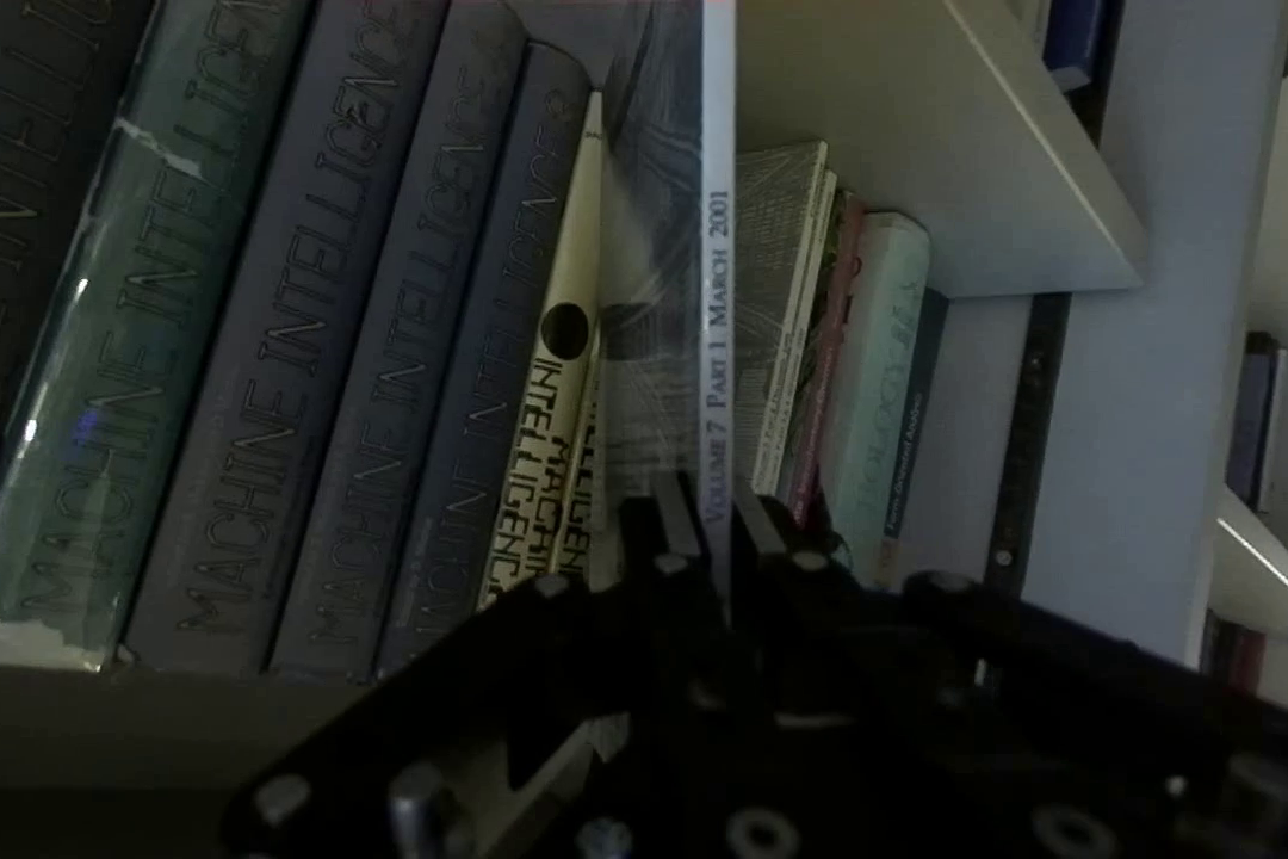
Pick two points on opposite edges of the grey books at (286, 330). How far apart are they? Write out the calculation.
Actual span ≈ 4.1 cm
Opposite edges: (225, 312), (351, 350)
Span in the image = √((351 − 225)² + (350 − 312)²) = 132 px
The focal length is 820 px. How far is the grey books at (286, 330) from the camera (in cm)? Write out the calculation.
Distance from the camera = focal length × actual span / span in the image = 820 × 4.1 / 132 = 25.5 cm
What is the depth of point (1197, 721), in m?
0.09
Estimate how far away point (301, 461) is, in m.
0.26
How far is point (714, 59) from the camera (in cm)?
14.1
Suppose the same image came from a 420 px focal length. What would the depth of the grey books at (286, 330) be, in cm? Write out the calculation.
Distance from the camera = focal length × actual span / span in the image = 420 × 4.1 / 132 = 13.0 cm
